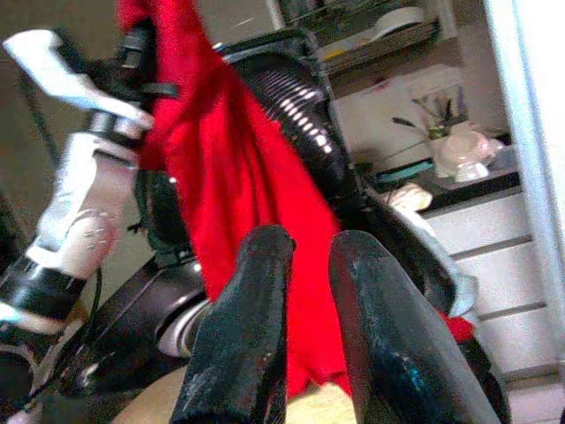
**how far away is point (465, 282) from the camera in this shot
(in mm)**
Depth: 405 mm.

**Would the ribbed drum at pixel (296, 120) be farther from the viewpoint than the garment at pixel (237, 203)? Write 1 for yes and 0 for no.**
1

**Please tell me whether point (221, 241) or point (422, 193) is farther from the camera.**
Point (422, 193).

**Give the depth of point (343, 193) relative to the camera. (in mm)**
692 mm, roughly.

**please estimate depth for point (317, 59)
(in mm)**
Point (317, 59) sits about 727 mm away.

